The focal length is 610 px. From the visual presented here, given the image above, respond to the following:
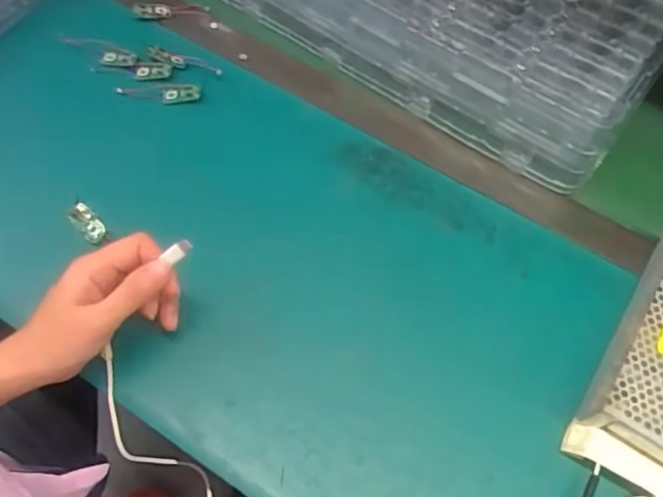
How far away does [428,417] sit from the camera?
442mm

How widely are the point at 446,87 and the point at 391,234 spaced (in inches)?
5.53

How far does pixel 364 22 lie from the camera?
0.55m

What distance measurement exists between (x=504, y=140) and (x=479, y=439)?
0.837ft

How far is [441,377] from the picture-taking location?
45.6cm

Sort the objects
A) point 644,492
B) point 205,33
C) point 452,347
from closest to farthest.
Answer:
point 644,492, point 452,347, point 205,33

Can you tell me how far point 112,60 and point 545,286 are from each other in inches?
17.23

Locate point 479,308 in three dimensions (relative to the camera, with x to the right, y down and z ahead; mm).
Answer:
(117, 47, 480)

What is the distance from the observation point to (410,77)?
551 millimetres

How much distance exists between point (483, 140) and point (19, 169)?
1.310 ft

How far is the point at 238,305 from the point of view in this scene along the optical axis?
469 mm

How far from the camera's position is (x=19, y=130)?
0.53m

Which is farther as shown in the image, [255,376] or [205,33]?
[205,33]

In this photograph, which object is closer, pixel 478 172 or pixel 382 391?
pixel 382 391

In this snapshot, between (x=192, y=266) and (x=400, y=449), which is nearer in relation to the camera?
(x=400, y=449)

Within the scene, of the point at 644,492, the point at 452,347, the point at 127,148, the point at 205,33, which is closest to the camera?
the point at 644,492

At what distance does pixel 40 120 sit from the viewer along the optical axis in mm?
539

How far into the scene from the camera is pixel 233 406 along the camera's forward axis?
435 mm

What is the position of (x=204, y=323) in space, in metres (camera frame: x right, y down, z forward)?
(-0.095, 0.056, 0.458)

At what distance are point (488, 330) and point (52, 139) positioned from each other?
0.40 metres

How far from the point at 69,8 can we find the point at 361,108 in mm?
298

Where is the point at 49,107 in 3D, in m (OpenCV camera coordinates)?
(-0.251, -0.125, 0.544)

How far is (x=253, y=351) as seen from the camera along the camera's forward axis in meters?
0.46
